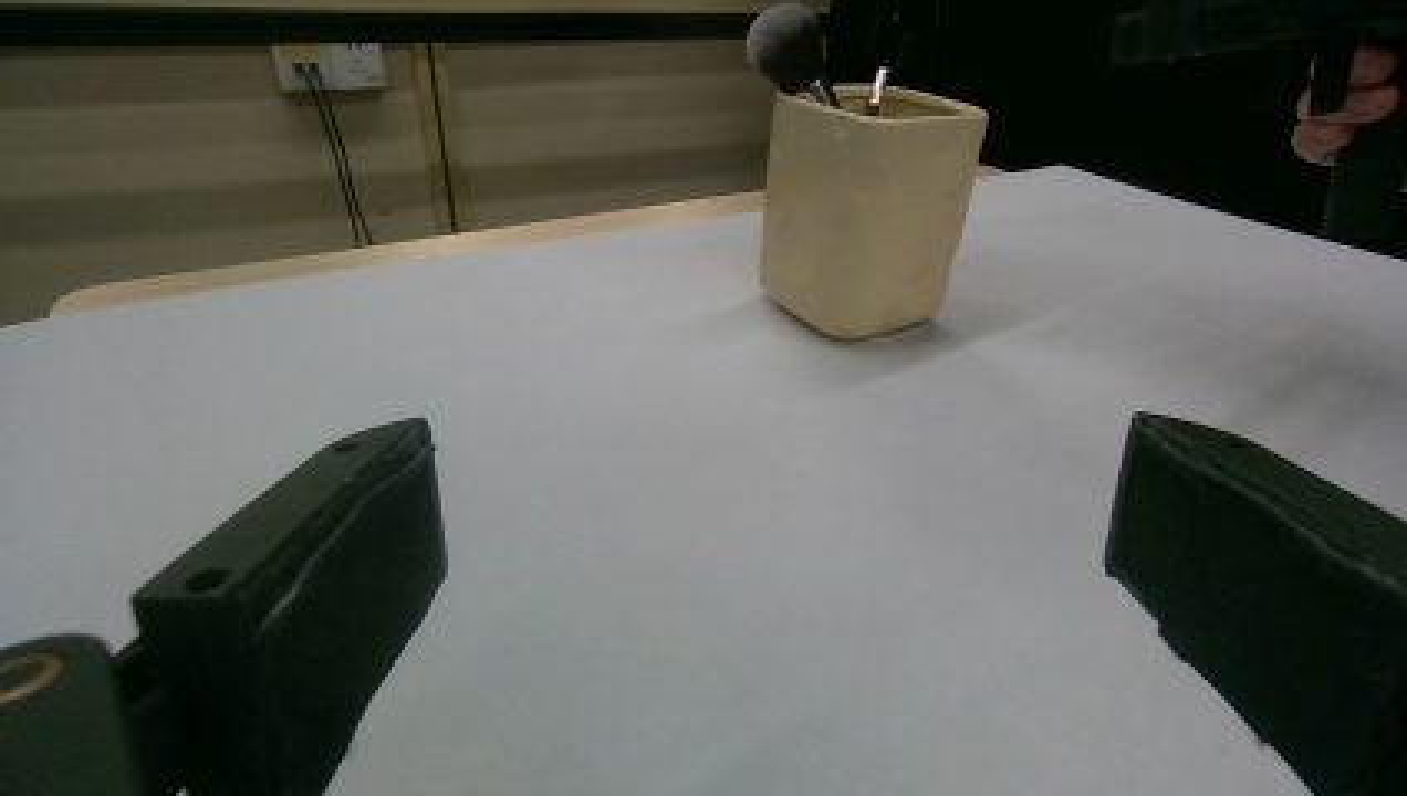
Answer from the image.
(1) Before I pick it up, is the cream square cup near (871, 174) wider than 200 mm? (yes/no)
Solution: no
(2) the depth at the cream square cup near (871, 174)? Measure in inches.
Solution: about 12.3 in
